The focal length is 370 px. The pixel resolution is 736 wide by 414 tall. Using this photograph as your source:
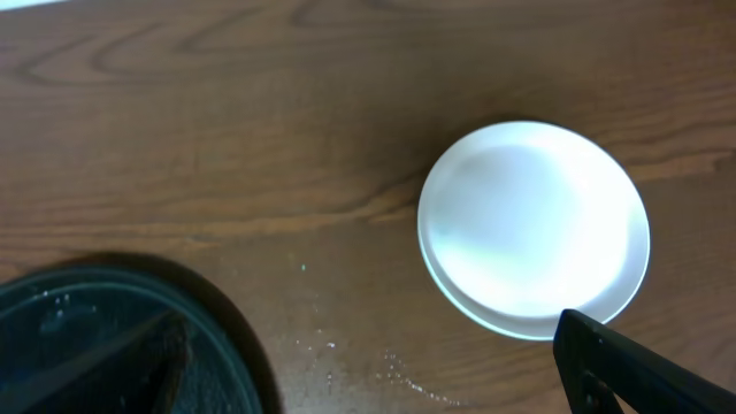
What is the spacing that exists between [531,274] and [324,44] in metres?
0.32

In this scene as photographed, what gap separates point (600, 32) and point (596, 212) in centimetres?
21.2

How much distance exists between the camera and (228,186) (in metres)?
0.37

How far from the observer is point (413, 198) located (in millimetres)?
356

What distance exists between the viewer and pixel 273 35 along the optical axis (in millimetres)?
430

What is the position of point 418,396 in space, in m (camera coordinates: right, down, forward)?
(0.043, 0.155, 0.302)

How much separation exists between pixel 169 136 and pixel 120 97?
0.09 meters

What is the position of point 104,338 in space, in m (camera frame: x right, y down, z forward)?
(-0.233, 0.119, 0.331)

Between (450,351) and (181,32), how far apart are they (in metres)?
0.46

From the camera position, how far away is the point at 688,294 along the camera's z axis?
12.30 inches

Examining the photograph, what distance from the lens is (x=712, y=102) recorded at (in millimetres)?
368

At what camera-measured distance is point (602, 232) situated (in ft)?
1.07

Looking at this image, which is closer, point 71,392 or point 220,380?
point 71,392

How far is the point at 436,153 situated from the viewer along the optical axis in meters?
0.37

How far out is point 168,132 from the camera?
39.8 centimetres

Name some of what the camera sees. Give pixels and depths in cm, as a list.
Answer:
- plates [529, 219]: 33.7 cm

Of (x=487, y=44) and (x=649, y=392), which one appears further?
(x=487, y=44)

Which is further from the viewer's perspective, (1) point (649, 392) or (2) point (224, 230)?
(2) point (224, 230)
